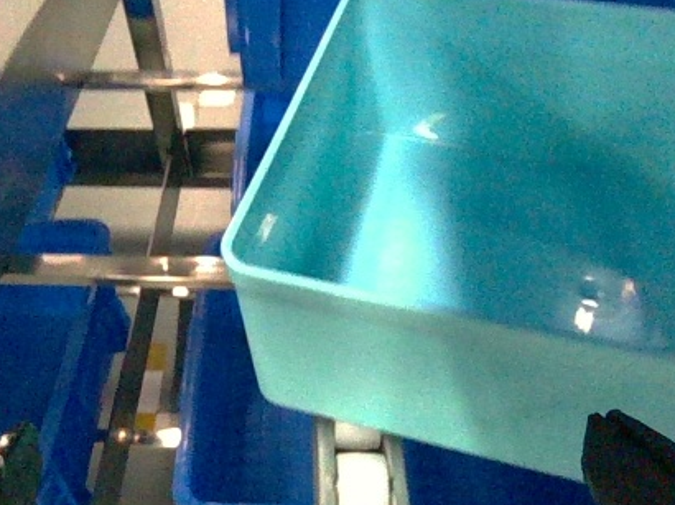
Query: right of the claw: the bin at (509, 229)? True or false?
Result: True
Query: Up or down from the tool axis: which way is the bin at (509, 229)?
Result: Down
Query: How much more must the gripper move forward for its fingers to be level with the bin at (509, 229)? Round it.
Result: 27 centimeters
